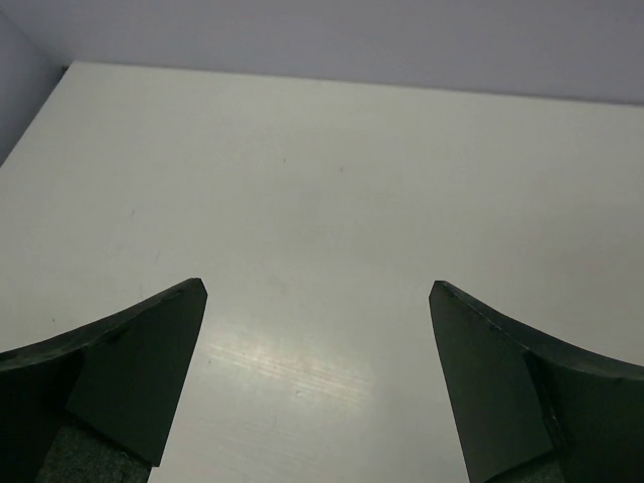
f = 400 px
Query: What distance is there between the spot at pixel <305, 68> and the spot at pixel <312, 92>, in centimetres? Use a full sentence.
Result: The estimated distance from the spot at pixel <312, 92> to the spot at pixel <305, 68> is 3.3 centimetres.
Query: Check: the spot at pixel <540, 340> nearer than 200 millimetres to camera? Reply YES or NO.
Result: YES
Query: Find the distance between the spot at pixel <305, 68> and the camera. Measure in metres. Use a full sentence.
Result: The spot at pixel <305, 68> has a depth from the camera of 0.562 metres.
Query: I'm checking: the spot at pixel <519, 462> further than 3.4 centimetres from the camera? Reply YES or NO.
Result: YES
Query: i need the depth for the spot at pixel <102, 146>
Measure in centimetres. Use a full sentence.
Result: The range from the camera to the spot at pixel <102, 146> is 61.3 centimetres.
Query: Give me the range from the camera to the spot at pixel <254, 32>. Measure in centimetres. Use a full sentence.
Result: The range from the camera to the spot at pixel <254, 32> is 52.8 centimetres.
